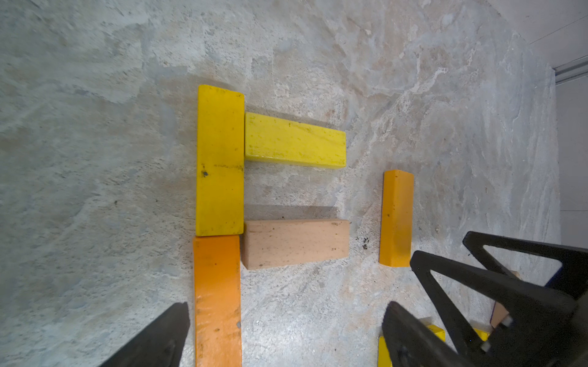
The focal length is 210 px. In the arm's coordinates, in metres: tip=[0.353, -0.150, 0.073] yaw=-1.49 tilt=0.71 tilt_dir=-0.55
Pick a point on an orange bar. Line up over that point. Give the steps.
Orange bar: at (216, 298)
Going straight down, the gripper lands at: (248, 274)
Gap right in the image ≈ -0.024 m
Gap up in the image ≈ -0.008 m
Image right, in the arm's axes = (cos(yaw), sin(yaw)) = (cos(-1.49), sin(-1.49)) = (0.081, -0.997)
Image up, in the arm's axes = (-sin(yaw), cos(yaw)) = (0.997, 0.081)
Move = gap right · image right + gap up · image up = -0.024 · (0.081, -0.997) + (-0.008) · (0.997, 0.081) = (-0.010, 0.023) m
Target = tip + move = (0.353, -0.150) + (-0.010, 0.023) = (0.343, -0.127) m
Length of the move = √((-0.010)² + 0.023²) = 0.025 m
Already lined up (within 0.02 m)? 0.025 ≥ 0.02, so no
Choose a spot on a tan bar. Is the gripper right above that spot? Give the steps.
Tan bar: at (294, 243)
Going straight down, the gripper lands at: (248, 274)
Gap right in the image ≈ 0.029 m
Gap up in the image ≈ 0.021 m
Image right, in the arm's axes = (cos(yaw), sin(yaw)) = (cos(-1.49), sin(-1.49)) = (0.081, -0.997)
Image up, in the arm's axes = (-sin(yaw), cos(yaw)) = (0.997, 0.081)
Move = gap right · image right + gap up · image up = 0.029 · (0.081, -0.997) + 0.021 · (0.997, 0.081) = (0.023, -0.027) m
Target = tip + move = (0.353, -0.150) + (0.023, -0.027) = (0.376, -0.177) m
Length of the move = √(0.023² + (-0.027)²) = 0.035 m
Lined up (within 0.02 m)? 0.035 ≥ 0.02, so no
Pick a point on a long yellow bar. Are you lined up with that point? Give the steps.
Long yellow bar: at (219, 161)
Going straight down, the gripper lands at: (248, 274)
Gap right in the image ≈ -0.024 m
Gap up in the image ≈ 0.072 m
Image right, in the arm's axes = (cos(yaw), sin(yaw)) = (cos(-1.49), sin(-1.49)) = (0.081, -0.997)
Image up, in the arm's axes = (-sin(yaw), cos(yaw)) = (0.997, 0.081)
Move = gap right · image right + gap up · image up = -0.024 · (0.081, -0.997) + 0.072 · (0.997, 0.081) = (0.070, 0.030) m
Target = tip + move = (0.353, -0.150) + (0.070, 0.030) = (0.423, -0.120) m
Length of the move = √(0.070² + 0.030²) = 0.076 m
Lined up (within 0.02 m)? 0.076 ≥ 0.02, so no
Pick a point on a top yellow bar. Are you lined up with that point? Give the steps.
Top yellow bar: at (294, 139)
Going straight down, the gripper lands at: (248, 274)
Gap right in the image ≈ 0.029 m
Gap up in the image ≈ 0.092 m
Image right, in the arm's axes = (cos(yaw), sin(yaw)) = (cos(-1.49), sin(-1.49)) = (0.081, -0.997)
Image up, in the arm's axes = (-sin(yaw), cos(yaw)) = (0.997, 0.081)
Move = gap right · image right + gap up · image up = 0.029 · (0.081, -0.997) + 0.092 · (0.997, 0.081) = (0.094, -0.021) m
Target = tip + move = (0.353, -0.150) + (0.094, -0.021) = (0.447, -0.171) m
Length of the move = √(0.094² + (-0.021)²) = 0.096 m
Lined up (within 0.02 m)? 0.096 ≥ 0.02, so no
